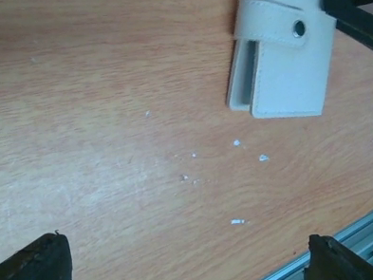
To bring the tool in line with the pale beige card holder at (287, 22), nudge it right.
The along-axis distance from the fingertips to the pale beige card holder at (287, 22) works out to 145mm.
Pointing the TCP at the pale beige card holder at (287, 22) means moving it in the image up.
